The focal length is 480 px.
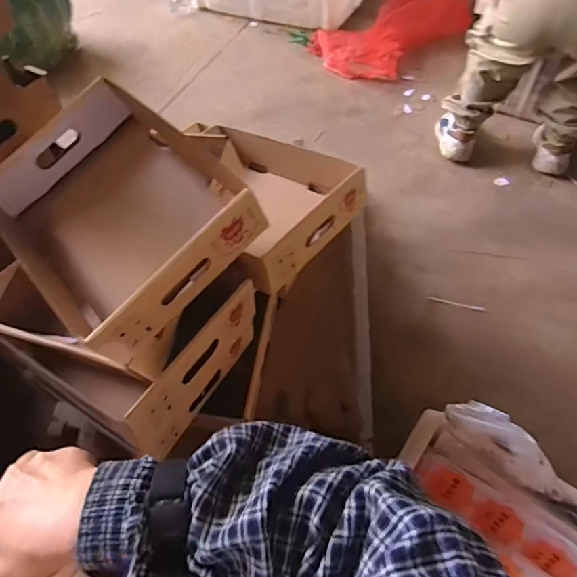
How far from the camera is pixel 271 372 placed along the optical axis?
2.483 feet

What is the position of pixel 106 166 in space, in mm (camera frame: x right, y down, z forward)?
(-250, -167, 636)

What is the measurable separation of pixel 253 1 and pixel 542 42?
1.03 m

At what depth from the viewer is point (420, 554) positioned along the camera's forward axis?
0.24 m

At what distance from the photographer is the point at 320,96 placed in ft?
4.51

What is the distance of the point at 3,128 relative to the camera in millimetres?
713

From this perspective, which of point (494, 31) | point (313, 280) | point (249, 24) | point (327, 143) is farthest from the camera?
point (249, 24)

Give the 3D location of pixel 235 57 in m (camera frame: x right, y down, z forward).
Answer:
(-0.172, -0.743, 1.495)

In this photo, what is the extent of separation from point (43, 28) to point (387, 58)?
41.32 inches

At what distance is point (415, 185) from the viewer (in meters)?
1.14

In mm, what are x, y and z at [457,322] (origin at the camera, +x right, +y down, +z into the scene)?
(325, 64, 976)

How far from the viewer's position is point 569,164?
1157mm

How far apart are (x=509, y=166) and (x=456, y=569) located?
112.7cm

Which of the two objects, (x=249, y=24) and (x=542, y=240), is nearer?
(x=542, y=240)

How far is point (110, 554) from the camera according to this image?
27.7cm

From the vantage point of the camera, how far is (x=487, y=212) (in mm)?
1104

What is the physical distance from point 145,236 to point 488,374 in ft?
2.22

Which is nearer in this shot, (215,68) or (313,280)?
(313,280)

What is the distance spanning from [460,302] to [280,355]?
0.42 m

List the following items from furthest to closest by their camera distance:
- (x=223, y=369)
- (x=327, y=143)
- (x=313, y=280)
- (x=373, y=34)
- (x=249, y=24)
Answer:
(x=249, y=24), (x=373, y=34), (x=327, y=143), (x=313, y=280), (x=223, y=369)

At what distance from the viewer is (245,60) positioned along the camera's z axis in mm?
1488

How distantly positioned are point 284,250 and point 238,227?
13.8cm

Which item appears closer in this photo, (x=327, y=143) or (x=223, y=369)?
(x=223, y=369)
